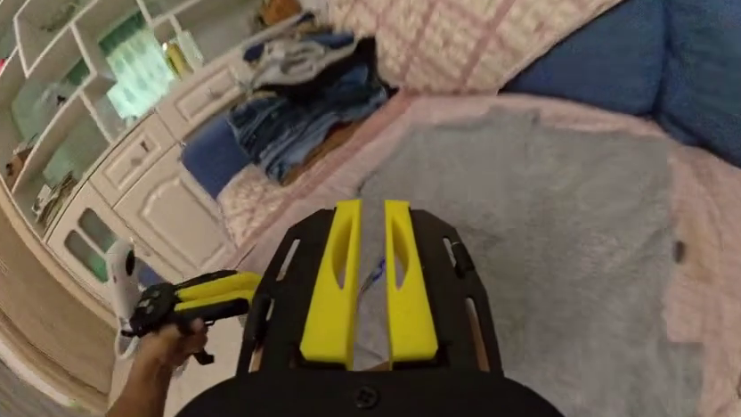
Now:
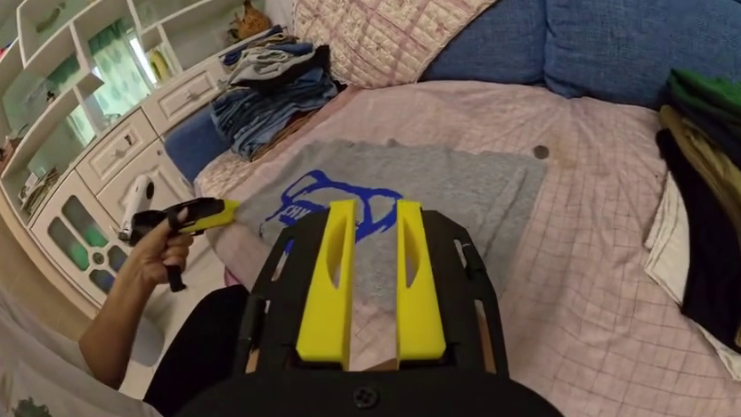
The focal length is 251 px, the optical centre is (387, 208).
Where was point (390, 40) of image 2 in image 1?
[464, 35]
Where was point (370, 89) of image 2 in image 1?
[429, 96]
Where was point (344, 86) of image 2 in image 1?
[395, 90]
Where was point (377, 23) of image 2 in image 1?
[444, 11]
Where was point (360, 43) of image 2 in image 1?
[419, 36]
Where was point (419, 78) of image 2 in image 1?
[501, 89]
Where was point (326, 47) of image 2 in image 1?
[371, 39]
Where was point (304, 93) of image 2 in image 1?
[345, 98]
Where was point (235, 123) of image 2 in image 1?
[260, 138]
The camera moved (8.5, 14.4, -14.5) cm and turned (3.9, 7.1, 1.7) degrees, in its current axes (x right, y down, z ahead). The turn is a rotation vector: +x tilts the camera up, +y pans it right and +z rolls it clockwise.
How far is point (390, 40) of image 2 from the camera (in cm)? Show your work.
Same point in image 1: (464, 35)
Lens distortion: too large to triangulate
Estimated depth ≈ 63.7 cm
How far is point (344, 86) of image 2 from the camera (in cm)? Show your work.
Same point in image 1: (395, 90)
Lens distortion: too large to triangulate
Estimated depth ≈ 84.9 cm
